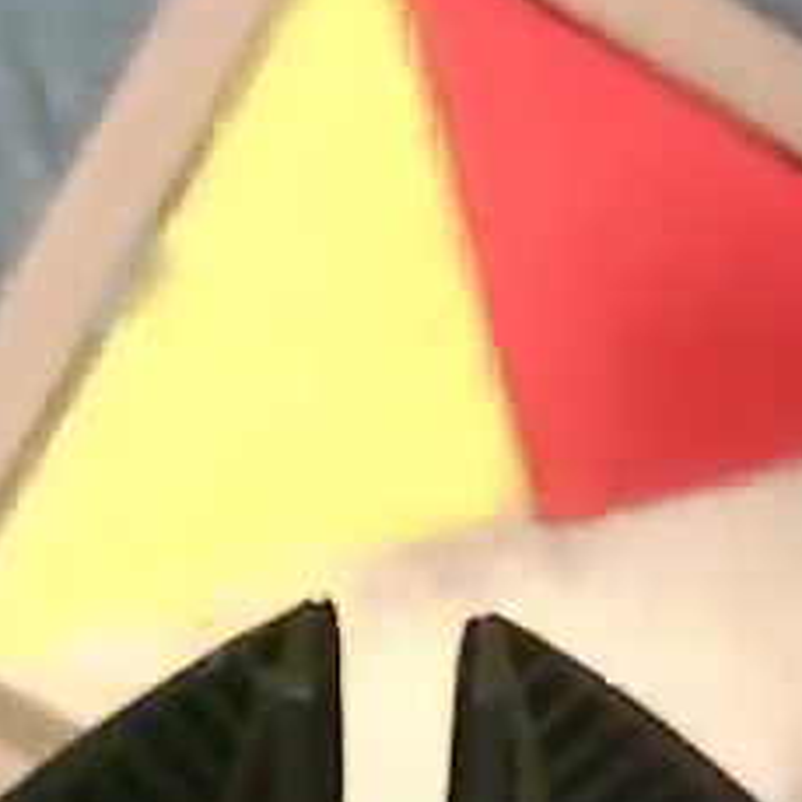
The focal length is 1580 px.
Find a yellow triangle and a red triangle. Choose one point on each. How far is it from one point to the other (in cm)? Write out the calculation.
Yellow triangle: pixel (285, 418), depth ≈ 17.3 cm
Red triangle: pixel (705, 313), depth ≈ 17.0 cm
Difference in the image plane ≈ 4.7 cm
Depth difference = 17.3 - 17.0 = 0.3 cm
Total distance = sqrt(difference in the image plane^2 + depth difference^2) = sqrt(4.7^2 + 0.3^2) = 4.7 cm
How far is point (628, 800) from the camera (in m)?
0.108
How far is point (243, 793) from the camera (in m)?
0.110
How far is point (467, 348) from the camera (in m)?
0.170
